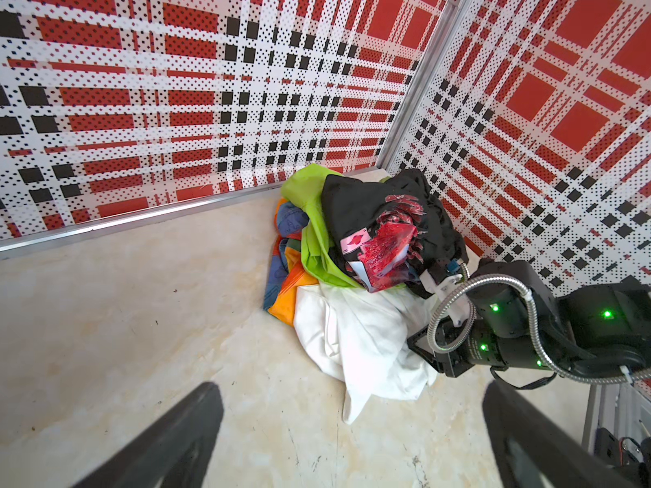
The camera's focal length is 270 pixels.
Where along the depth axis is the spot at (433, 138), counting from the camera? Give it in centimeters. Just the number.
74.5
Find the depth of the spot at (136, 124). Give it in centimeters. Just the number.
42.7
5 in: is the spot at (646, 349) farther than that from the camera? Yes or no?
Yes.
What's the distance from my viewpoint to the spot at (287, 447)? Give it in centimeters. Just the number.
33.1
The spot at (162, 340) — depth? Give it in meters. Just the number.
0.372
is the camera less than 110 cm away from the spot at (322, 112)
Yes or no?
Yes.
